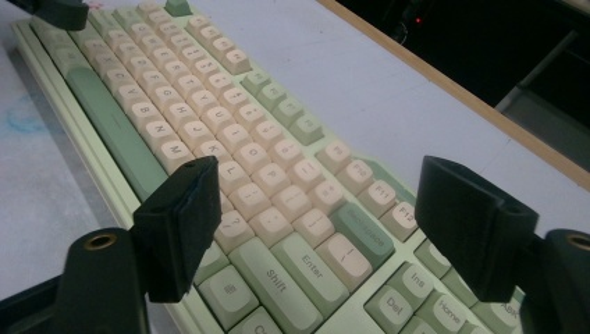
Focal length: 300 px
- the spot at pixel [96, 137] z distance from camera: 17 centimetres
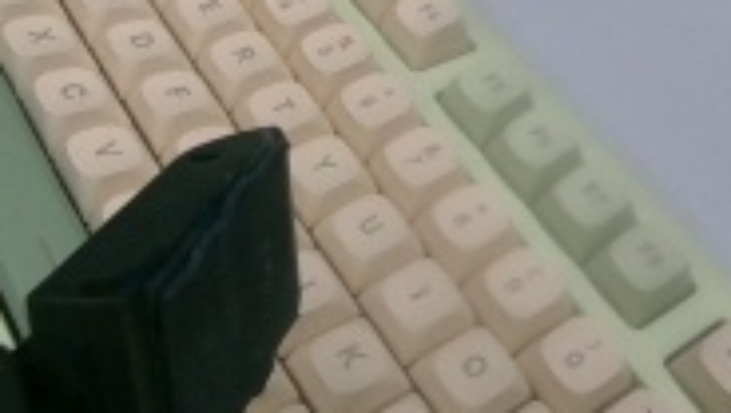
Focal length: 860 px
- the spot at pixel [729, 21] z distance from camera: 30 centimetres
